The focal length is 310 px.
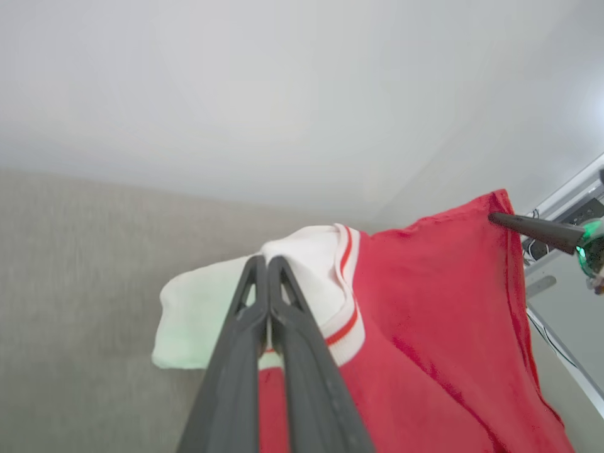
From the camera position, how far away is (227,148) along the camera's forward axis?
16.57 inches

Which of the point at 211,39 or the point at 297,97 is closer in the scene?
the point at 211,39

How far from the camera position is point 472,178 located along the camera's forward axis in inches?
30.03

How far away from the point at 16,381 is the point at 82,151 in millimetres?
286

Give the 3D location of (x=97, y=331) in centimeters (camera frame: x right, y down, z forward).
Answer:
(-12.3, 6.4, 17.4)

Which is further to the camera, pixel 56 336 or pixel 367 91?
pixel 367 91

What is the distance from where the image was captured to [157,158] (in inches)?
15.27

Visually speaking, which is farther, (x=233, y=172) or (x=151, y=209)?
(x=233, y=172)

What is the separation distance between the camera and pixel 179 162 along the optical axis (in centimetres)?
40.6

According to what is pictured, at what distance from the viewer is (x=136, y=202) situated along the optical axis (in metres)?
0.26

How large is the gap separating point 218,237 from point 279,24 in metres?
0.24

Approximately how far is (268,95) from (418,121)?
0.937ft

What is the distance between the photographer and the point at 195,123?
0.38 metres

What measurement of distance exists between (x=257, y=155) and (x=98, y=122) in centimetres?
20.8

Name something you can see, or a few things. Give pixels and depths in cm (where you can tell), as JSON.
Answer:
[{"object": "white sleeve", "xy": [194, 314]}, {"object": "plain pale wall", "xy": [182, 76], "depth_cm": 32.7}]

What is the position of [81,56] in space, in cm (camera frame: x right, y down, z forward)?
(-21.4, -16.6, 27.2)

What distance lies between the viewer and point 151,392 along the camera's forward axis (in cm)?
16.9

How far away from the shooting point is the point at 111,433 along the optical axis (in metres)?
0.15
